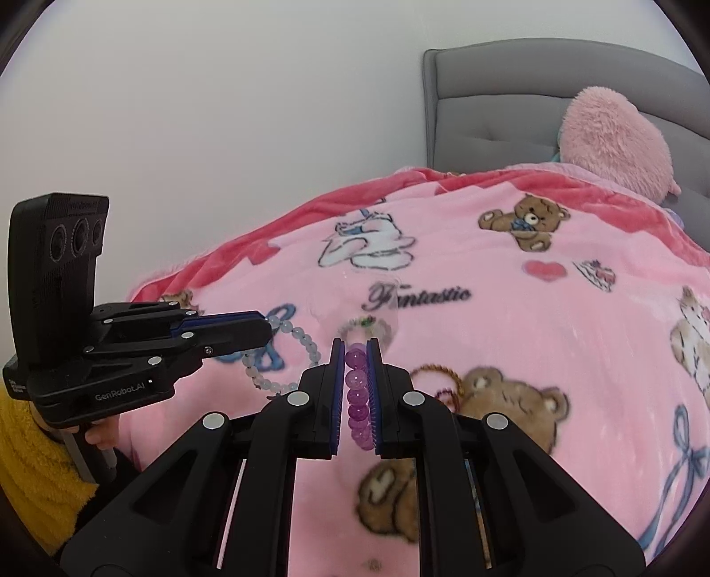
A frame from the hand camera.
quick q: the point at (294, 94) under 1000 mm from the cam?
yep

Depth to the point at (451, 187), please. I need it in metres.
0.739

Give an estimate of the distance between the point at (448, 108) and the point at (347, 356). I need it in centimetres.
124.6

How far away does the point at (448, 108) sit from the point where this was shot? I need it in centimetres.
98.2

